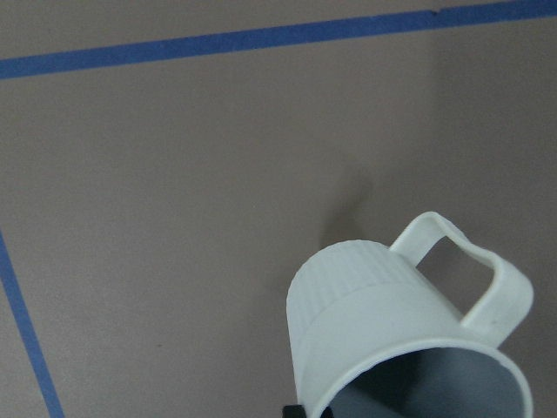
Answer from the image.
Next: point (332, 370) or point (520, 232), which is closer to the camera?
Pretty sure it's point (332, 370).

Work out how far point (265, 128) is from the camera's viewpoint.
22.8 cm or so.

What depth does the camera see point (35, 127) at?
Roughly 22.5 cm from the viewpoint.

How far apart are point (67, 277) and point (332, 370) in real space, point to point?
Somewhere around 19.1 cm.

